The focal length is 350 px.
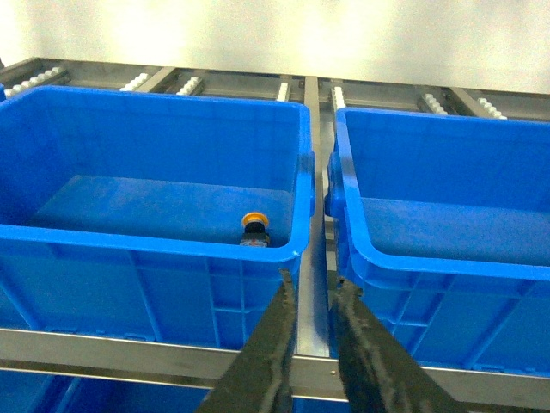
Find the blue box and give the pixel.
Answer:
[146,234]

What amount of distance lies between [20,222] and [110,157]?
0.167 meters

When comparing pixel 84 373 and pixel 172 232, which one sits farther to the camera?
pixel 172 232

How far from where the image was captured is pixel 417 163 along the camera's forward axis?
55.4cm

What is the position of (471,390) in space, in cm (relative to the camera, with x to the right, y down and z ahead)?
(20.4, 19.0, 36.8)

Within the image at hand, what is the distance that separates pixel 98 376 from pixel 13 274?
180mm

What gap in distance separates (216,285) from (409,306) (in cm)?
16.8

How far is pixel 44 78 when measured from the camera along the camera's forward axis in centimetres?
106.4

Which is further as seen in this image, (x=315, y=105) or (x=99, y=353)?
(x=315, y=105)

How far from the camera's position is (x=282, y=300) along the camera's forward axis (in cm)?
8.8

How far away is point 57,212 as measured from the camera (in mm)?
547

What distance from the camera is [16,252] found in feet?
0.957

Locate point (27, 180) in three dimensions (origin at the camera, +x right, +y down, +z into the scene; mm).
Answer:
(-384, -50, 521)

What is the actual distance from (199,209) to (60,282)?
0.877 feet

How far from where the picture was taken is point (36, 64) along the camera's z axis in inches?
44.31

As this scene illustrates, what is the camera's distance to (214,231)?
0.530 m

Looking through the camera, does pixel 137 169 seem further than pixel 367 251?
Yes

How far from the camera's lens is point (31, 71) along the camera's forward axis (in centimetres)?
110.4
